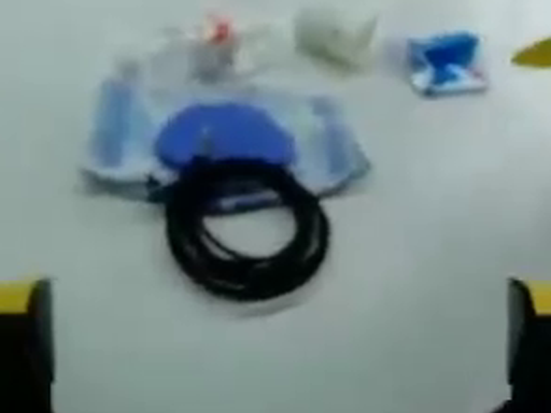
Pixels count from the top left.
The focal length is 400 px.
What depth would a depth sensor at the camera report for the pack at (445,60)? Answer in a sentence. Answer: It's roughly 442 mm from the lens.
The spot at pixel (6,53) — depth? Answer in a sentence. Answer: It's 348 mm away.
Which of the spot at pixel (335,299) and the spot at pixel (466,58) is at the front, depth-wise? Tell me briefly. Answer: Looks like the spot at pixel (335,299).
Distance from the pack at (445,60) to the spot at pixel (441,68)? Tell me briefly. Answer: Straight line: 11 mm.
Measure the straight-line distance from the spot at pixel (6,53) to the spot at pixel (198,15). Answer in a sentence. Answer: My estimate is 247 mm.
